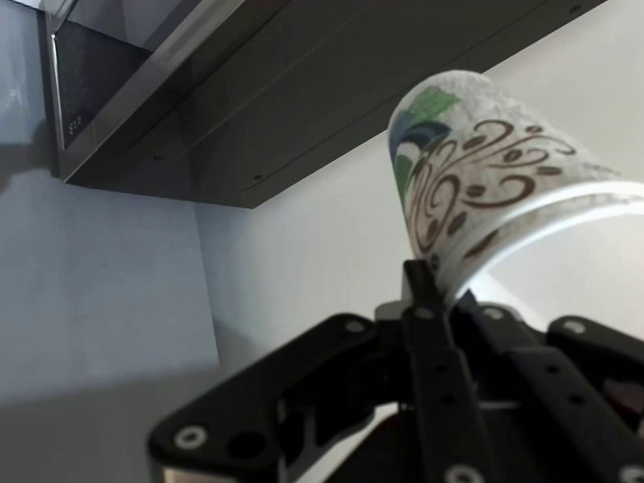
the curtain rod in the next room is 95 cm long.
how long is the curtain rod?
95 cm

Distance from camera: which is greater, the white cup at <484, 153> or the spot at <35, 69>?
spot at <35, 69>

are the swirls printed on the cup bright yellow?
no, the swirls are brown.

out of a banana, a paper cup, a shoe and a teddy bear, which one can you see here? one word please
cup

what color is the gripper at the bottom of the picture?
black

